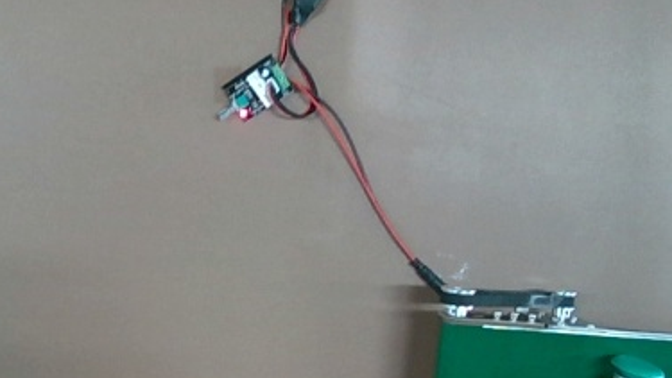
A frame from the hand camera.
Query: From this photo, how wide is the small circuit board at (251, 94) in centimeters? No need to be exact. Use a full sentence.
Result: The physical width of the small circuit board at (251, 94) comes out to 4 centimeters.
Query: The small circuit board at (251, 94) length in centimeters? No need to be exact. Use a full sentence.
Result: Measured end to end, the small circuit board at (251, 94) is approximately 7 centimeters.
Query: Give the 3D distance separating the small circuit board at (251, 94) and the green button at (633, 368). Give it in centimeters. No need to be exact. Use a full sentence.
Result: Between the small circuit board at (251, 94) and the green button at (633, 368), the distance is 38 centimeters.
